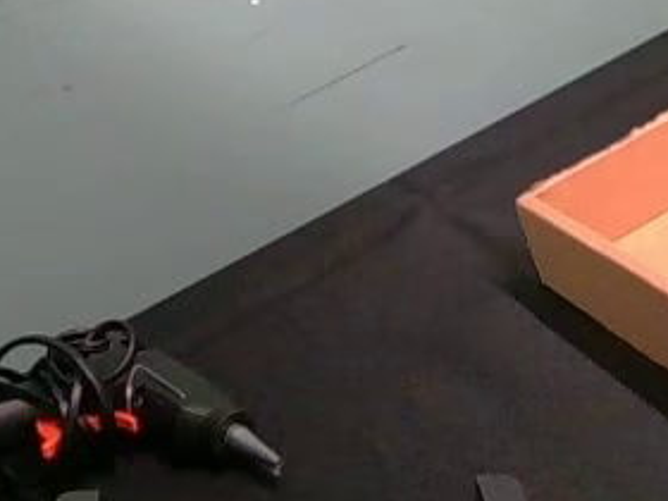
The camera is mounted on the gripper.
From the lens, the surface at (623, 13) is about eighty-four centimetres away.
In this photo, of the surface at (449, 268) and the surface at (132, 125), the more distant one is the surface at (132, 125).
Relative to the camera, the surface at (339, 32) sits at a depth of seventy-four centimetres.
